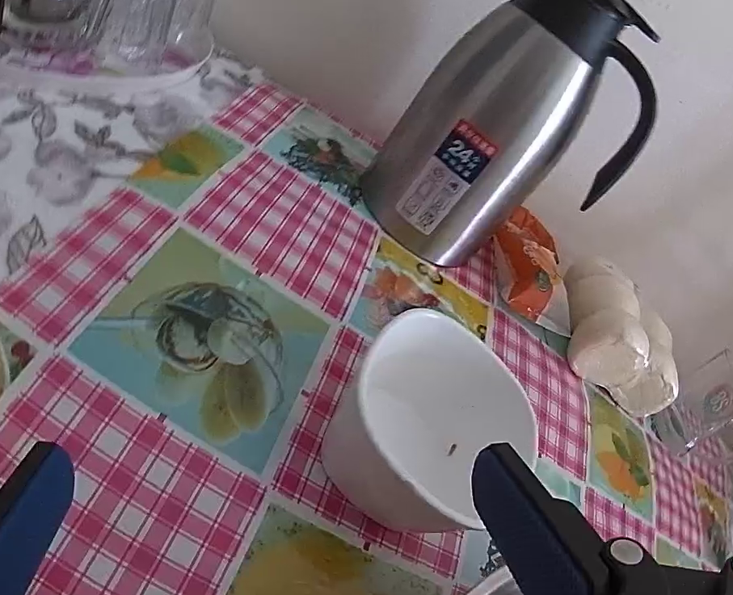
Q: Give me the depth of the table at column 143, row 206. (Unit: cm) Just the number.
A: 29
Q: is the spot at pixel column 293, row 455 closer than 11 cm to the camera
A: No
Q: Determine the distance from the table at column 143, row 206 to the spot at pixel column 102, row 501. (Unit: cm) Just the number.
A: 19
Q: is the spot at pixel column 284, row 126 further away than 20 cm from cam
A: Yes
Q: How far does the spot at pixel column 156, row 61 sit from the spot at pixel column 284, row 126? (Unit: cm) Just the number.
A: 13
Q: How much distance separates the camera from the spot at pixel column 156, row 61? (Unit: cm) Just the number.
A: 38
Q: From the camera's point of view, is the spot at pixel column 102, row 501 or the spot at pixel column 503, row 81 farther away?
A: spot at pixel column 503, row 81
Q: Find the depth of the spot at pixel column 306, row 513. (Unit: cm) Just the number.
A: 23
